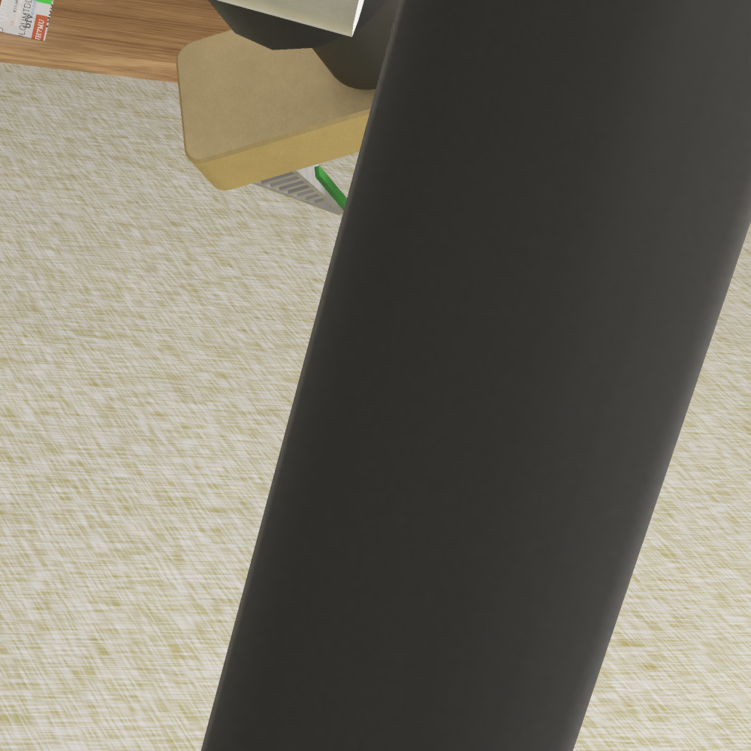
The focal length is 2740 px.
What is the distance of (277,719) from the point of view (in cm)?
55.3

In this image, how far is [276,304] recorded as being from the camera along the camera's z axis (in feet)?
5.78

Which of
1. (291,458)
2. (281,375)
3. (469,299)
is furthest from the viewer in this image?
(281,375)

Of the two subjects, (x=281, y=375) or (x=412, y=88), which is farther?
(x=281, y=375)

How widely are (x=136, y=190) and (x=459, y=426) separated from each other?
1.40 meters

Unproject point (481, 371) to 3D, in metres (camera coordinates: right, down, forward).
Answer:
(0.020, -0.001, 0.507)

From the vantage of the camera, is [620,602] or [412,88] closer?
[412,88]

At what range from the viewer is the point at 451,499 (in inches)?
20.43

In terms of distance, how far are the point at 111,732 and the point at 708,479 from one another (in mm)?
567

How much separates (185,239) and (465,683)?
131.0 centimetres

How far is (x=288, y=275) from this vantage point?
1.82m

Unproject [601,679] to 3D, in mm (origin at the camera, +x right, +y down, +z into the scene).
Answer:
(115, 154, 1388)

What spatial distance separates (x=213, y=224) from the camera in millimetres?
1872

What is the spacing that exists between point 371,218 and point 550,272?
0.04 meters

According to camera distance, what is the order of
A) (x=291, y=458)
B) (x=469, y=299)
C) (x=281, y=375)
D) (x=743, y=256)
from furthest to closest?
(x=743, y=256) > (x=281, y=375) > (x=291, y=458) > (x=469, y=299)

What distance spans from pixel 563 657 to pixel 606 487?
4.0 cm

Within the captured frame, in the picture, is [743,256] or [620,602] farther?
[743,256]

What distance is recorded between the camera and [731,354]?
1.90m

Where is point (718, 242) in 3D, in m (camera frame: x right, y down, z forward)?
(0.064, -0.025, 0.508)

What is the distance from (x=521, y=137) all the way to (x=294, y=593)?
0.361 feet

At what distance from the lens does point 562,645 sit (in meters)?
0.54

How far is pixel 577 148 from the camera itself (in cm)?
48.7

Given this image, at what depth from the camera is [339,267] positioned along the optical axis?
0.53m
